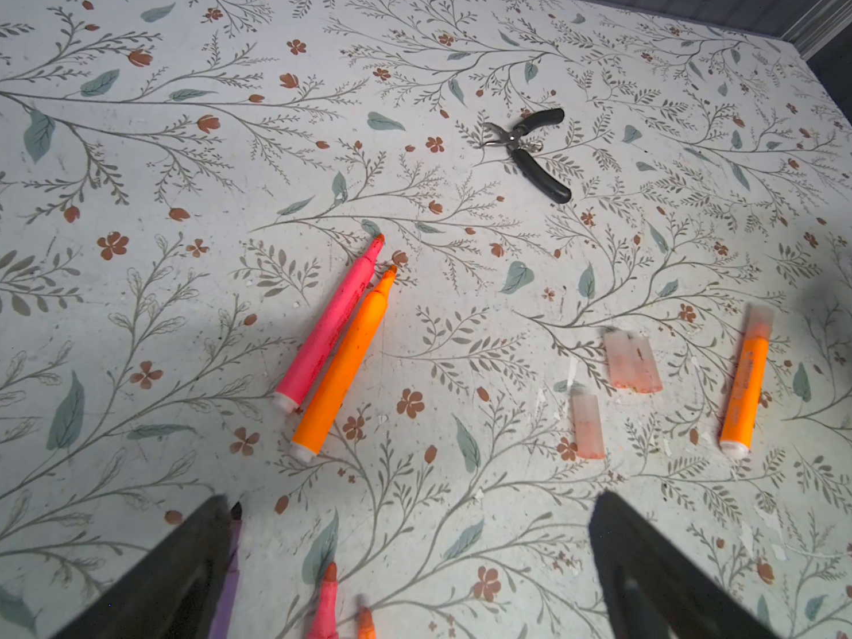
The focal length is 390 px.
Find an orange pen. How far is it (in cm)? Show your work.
Location: (320, 415)
Edge pixels: (299, 459), (393, 266)
Apparent size = √((393 − 299)² + (459 − 266)²) = 215 px
Physical size ≈ 12.1 cm
Depth = focal length × physical size ÷ apparent size = 390 × 12.1 ÷ 215 = 21.9 cm
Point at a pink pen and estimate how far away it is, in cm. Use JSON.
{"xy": [290, 393], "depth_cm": 20.7}
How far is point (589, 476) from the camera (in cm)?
24.3
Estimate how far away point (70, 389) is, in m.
0.20
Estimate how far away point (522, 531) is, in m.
0.22
